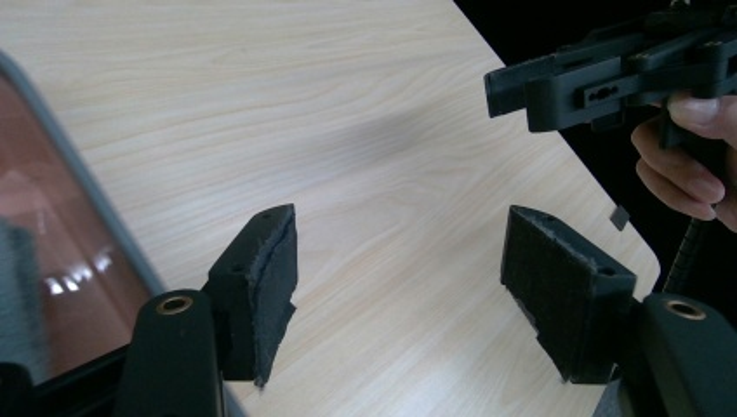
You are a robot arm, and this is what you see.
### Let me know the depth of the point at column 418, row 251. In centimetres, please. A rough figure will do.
32 centimetres

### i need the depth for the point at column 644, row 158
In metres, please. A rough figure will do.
0.22 metres

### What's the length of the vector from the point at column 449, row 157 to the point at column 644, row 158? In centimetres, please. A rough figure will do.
19 centimetres

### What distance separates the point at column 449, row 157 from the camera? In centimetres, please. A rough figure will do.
39 centimetres

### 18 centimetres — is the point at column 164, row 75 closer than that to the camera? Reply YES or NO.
NO

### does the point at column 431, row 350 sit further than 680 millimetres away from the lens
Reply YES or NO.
NO

